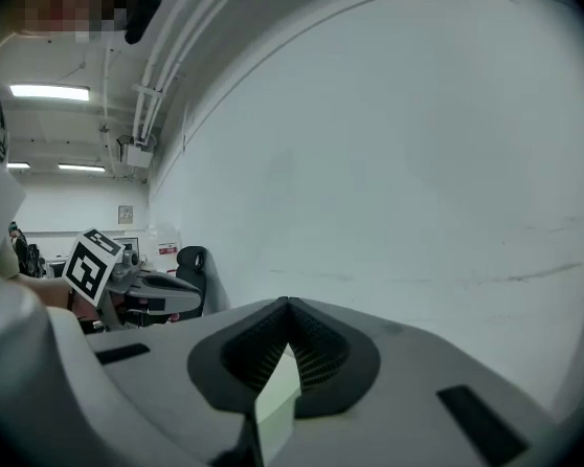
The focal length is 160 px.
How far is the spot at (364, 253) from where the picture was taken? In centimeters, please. 40.1 cm
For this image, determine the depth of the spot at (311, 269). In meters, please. 0.505 m
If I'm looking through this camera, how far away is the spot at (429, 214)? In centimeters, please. 29.9 cm
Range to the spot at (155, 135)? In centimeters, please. 217.3 cm
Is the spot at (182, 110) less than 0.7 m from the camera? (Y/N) N
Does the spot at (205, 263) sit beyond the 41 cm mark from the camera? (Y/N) Y
